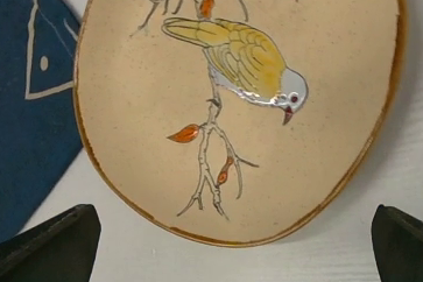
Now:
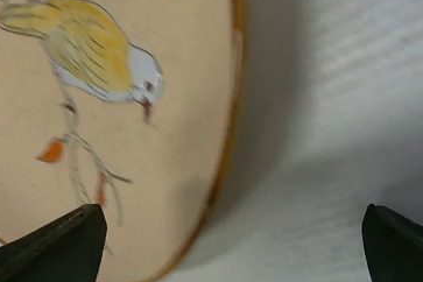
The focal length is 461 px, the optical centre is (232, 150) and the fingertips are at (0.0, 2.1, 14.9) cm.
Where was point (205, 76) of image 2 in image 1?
[348, 100]
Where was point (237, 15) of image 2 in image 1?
[395, 64]
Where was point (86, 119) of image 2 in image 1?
[228, 114]
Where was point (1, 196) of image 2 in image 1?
[124, 161]
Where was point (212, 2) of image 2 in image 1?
[368, 52]
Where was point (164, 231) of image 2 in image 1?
[286, 206]
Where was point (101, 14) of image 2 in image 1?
[267, 41]
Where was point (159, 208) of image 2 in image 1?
[281, 189]
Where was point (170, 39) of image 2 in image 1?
[323, 69]
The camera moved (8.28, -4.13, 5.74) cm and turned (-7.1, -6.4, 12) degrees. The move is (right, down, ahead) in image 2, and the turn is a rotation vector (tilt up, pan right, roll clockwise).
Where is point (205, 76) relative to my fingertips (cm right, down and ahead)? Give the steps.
Match in image 1: (348, 100)
Lens distortion: small
Without the rotation = (348, 100) rotated by (7.1, 6.4, -12) degrees = (388, 8)
Parallax in x = 388 - 205 = 183 px
Pixels from centre = 388 - 232 = 156 px
Depth = (focal length * move right - pixels from centre * move ahead) / parallax = (461 * 8.28 - 156 * 5.74) / 183 = (3817.08 - 895.44) / 183 = 2921.64 / 183 = 16.0 cm
Right of the camera = (x - centre x) * depth / focal length = (205 - 232) * 16.0 / 461 = -0.9 cm
Down from the camera = (y - centre y) * depth / focal length = (76 - 150) * 16.0 / 461 = -2.6 cm
From the fingertips = (right, down, depth) - fingertips = (-0.9, -2.6, 16.0) - (0.0, 2.1, 14.9) = (-0.9, -4.7, 1.1) cm
Between the fingers? no
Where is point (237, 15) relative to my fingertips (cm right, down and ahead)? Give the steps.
Match in image 1: (395, 64)
Lens distortion: small
Without the rotation = (395, 64) rotated by (7.1, 6.4, -12) degrees = (433, -43)
Parallax in x = 433 - 237 = 196 px
Pixels from centre = 433 - 232 = 201 px
Depth = (focal length * move right - pixels from centre * move ahead) / parallax = (461 * 8.28 - 201 * 5.74) / 196 = (3817.08 - 1153.74) / 196 = 2663.34 / 196 = 13.6 cm
Right of the camera = (x - centre x) * depth / focal length = (237 - 232) * 13.6 / 461 = 0.1 cm
Down from the camera = (y - centre y) * depth / focal length = (15 - 150) * 13.6 / 461 = -4.0 cm
From the fingertips = (right, down, depth) - fingertips = (0.1, -4.0, 13.6) - (0.0, 2.1, 14.9) = (0.1, -6.1, -1.3) cm
Between the fingers? no
